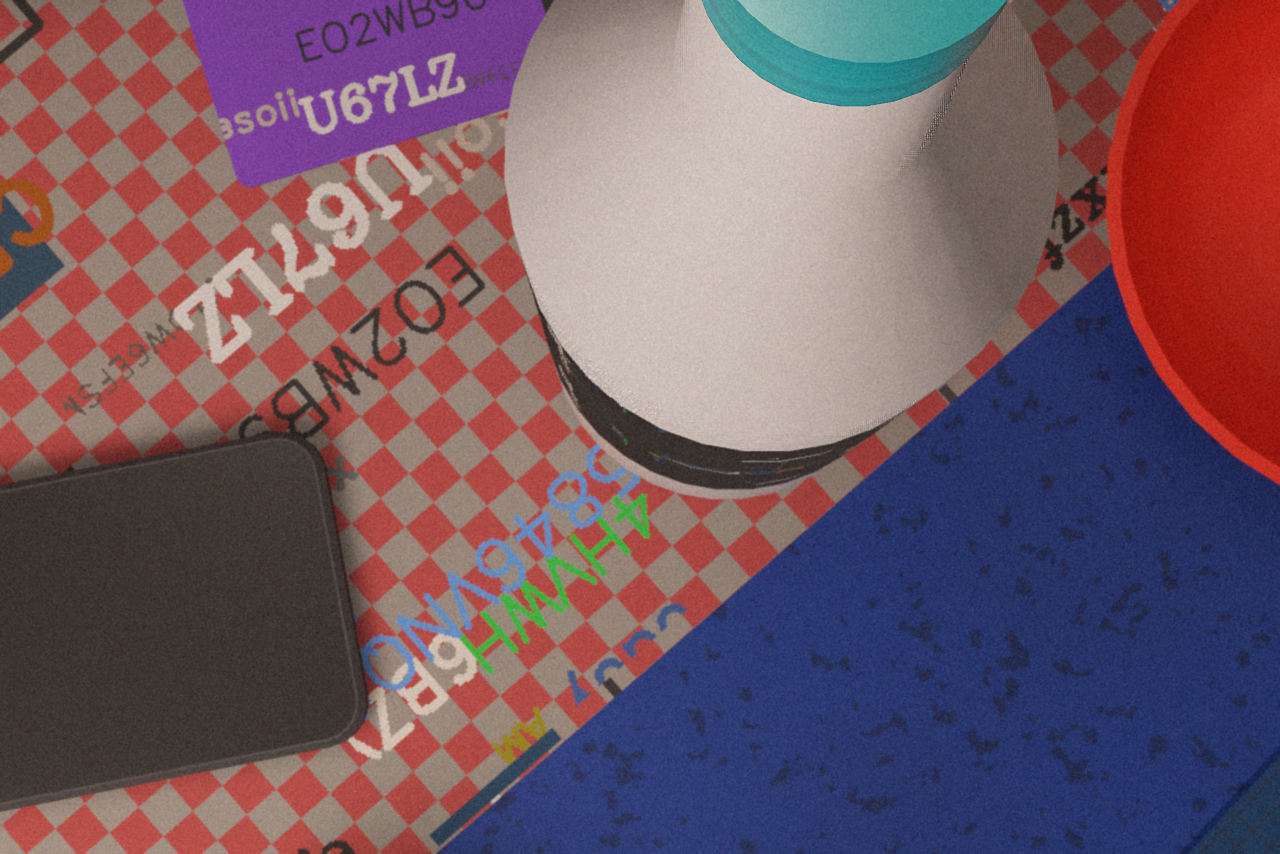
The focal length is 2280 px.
- farther item, the spot at pixel <683, 494> vs the spot at pixel <987, 197>: the spot at pixel <683, 494>
- camera-to-spot at pixel <335, 720> distance: 48.1 cm
- point-to-point distance the spot at pixel <567, 167>–the spot at pixel <1164, 539>: 24.4 cm
- Distance (the spot at pixel <683, 494>, the spot at pixel <534, 86>): 20.1 cm
